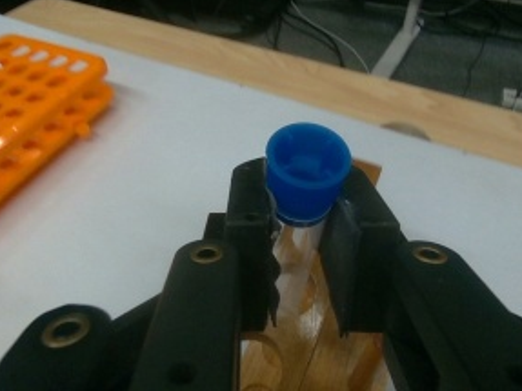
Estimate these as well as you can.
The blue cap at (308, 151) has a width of 17 mm.
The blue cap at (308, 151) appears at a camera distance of 90 mm.
